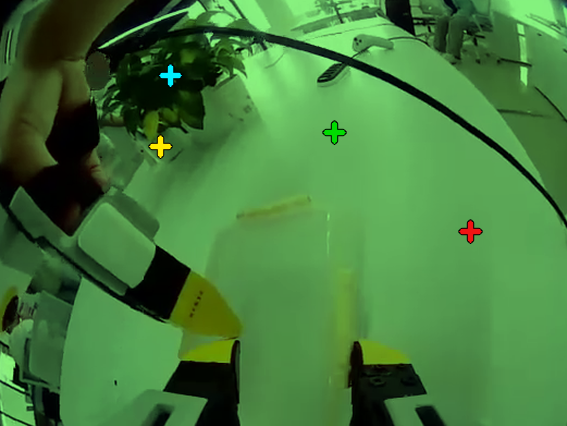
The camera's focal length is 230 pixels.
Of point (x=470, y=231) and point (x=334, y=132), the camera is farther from point (x=334, y=132).
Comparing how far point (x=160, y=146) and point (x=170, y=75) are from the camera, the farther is point (x=160, y=146).
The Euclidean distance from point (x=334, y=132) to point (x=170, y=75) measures 348 millimetres.
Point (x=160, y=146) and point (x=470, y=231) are 730 millimetres apart.
